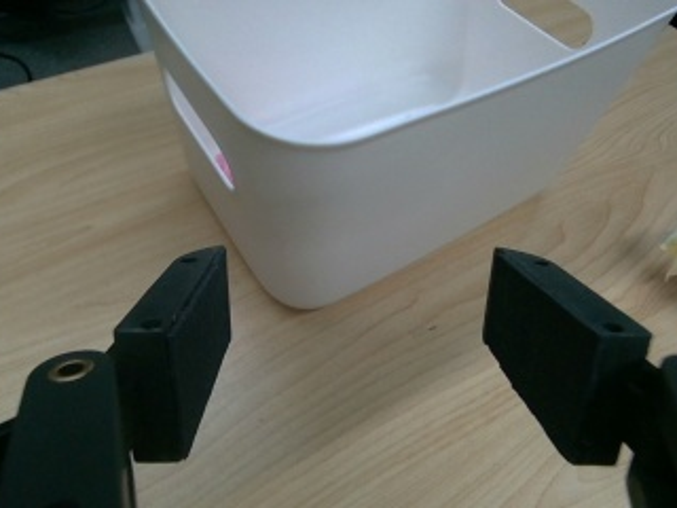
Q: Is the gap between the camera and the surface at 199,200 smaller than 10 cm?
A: Nope.
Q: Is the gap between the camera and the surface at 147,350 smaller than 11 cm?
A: Yep.
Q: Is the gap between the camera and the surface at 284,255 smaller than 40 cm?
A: Yep.
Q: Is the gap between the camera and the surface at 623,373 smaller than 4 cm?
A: Nope.
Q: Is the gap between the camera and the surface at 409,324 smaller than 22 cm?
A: Nope.
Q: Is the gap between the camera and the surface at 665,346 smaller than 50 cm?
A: Yep.
